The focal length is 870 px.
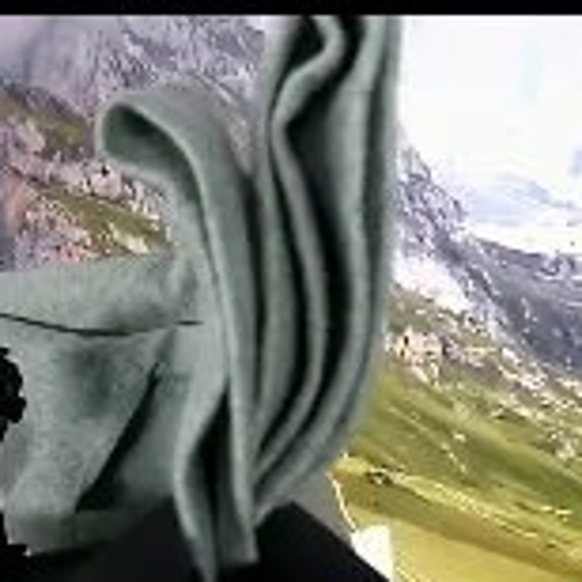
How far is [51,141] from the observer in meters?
0.575

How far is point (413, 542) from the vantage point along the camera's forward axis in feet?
1.570

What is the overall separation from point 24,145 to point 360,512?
326 millimetres

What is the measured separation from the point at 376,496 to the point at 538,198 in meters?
0.184

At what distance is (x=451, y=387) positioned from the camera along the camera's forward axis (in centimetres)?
48.3

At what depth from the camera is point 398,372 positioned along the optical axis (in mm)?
493

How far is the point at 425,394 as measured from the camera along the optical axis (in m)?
0.487

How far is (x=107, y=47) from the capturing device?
1.879ft

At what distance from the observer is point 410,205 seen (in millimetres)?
501

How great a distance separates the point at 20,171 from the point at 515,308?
330mm

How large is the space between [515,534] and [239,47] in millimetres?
324

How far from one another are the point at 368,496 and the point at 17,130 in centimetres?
33.5

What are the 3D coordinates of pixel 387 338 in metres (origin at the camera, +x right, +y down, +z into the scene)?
(0.054, 0.027, 0.497)

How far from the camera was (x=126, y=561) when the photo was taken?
140mm

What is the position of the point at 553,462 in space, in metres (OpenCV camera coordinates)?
(0.137, 0.090, 0.461)

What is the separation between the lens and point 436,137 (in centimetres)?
50.0

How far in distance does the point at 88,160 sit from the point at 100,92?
1.74 inches

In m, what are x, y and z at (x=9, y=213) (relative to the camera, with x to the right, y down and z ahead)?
(-0.190, -0.053, 0.579)
